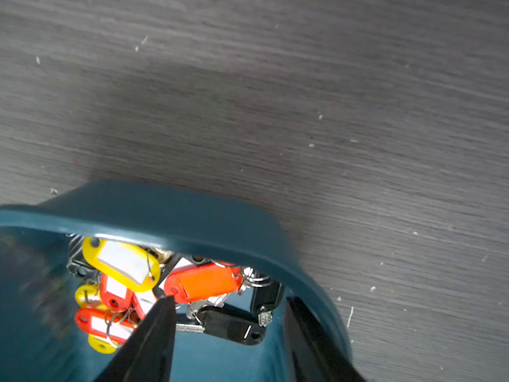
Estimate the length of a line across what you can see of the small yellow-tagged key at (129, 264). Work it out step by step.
Real size ~ 4.7 cm
Edge pixels: (84, 238), (157, 281)
Apparent size = sqrt((157 - 84)**2 + (281 - 238)**2) = 85 px
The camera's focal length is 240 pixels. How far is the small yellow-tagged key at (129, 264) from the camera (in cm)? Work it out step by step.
Distance from the camera = focal length * real size / apparent size = 240 * 4.7 / 85 = 13.3 cm
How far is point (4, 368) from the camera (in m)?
0.111
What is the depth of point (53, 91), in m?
0.130
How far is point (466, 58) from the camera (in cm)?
10.5
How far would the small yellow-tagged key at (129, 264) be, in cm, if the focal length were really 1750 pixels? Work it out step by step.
Distance from the camera = focal length * real size / apparent size = 1750 * 4.7 / 85 = 96.8 cm
